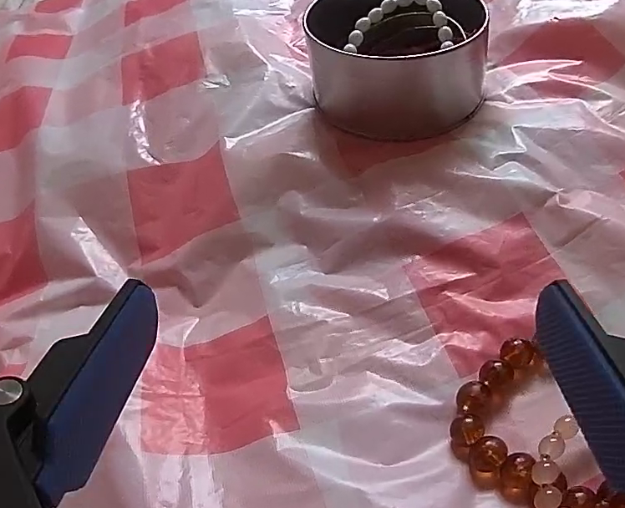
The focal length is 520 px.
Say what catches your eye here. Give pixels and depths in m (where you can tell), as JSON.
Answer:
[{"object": "round metal tin", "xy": [398, 71], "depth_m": 0.220}, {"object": "white bead bracelet", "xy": [398, 14]}]

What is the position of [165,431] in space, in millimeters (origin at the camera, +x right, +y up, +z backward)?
(-53, -66, -174)

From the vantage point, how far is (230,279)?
0.222m

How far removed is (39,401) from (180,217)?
173mm

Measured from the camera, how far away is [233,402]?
0.596 feet

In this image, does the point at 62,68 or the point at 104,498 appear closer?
the point at 104,498

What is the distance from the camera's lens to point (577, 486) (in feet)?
0.429

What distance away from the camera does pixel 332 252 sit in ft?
0.705

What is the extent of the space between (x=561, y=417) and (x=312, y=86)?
21.5 cm

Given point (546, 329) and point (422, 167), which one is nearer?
point (546, 329)

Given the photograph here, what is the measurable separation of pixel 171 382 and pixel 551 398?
137mm

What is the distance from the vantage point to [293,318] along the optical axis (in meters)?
0.203

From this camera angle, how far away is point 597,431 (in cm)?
8.1

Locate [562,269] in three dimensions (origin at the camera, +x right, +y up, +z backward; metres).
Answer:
(0.097, -0.009, -0.185)

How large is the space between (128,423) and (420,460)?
103 millimetres

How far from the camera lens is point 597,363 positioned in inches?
3.27

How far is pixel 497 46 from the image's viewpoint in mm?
276

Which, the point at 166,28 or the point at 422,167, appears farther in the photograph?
the point at 166,28
